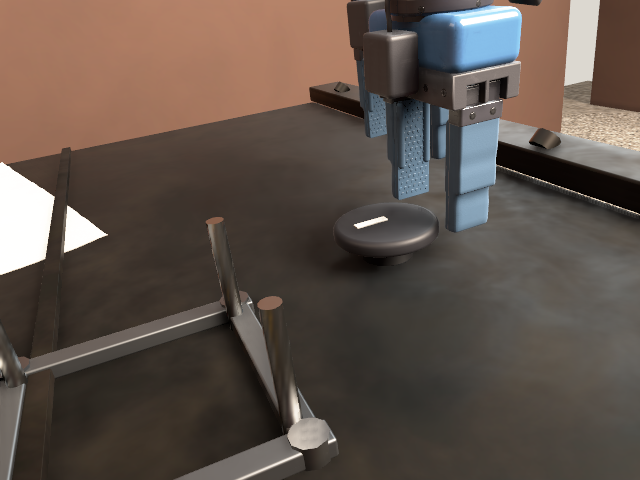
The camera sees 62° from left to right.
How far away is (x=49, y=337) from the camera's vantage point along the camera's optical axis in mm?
320

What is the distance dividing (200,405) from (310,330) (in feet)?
0.251

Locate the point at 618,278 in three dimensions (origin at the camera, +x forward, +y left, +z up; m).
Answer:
(0.318, -0.179, -0.023)

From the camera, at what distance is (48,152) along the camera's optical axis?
209.7 cm

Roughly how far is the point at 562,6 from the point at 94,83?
2.361m

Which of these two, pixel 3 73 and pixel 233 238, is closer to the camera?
pixel 233 238

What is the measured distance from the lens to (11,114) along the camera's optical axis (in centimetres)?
200.3

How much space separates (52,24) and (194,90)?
55.9 cm

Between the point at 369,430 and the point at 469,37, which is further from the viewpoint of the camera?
the point at 469,37

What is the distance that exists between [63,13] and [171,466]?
2.150 metres

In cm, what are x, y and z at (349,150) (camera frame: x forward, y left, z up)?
(63.5, -3.5, 10.7)

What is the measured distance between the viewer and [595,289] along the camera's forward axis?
0.311 meters

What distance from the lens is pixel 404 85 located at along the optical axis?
316 millimetres

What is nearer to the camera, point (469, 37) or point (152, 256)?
point (469, 37)

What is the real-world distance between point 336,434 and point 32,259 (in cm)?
33.8

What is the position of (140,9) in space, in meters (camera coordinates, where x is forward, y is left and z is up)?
(2.045, 0.693, 0.890)

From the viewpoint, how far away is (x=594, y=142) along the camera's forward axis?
47.4 centimetres

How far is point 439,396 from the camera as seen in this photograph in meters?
0.247

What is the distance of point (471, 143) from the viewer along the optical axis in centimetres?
32.0

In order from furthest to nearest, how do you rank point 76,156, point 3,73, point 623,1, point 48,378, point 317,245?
1. point 623,1
2. point 3,73
3. point 76,156
4. point 317,245
5. point 48,378

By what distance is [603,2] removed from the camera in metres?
3.374

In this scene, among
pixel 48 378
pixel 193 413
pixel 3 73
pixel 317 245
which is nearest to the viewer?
pixel 193 413

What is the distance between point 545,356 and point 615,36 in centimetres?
381.0
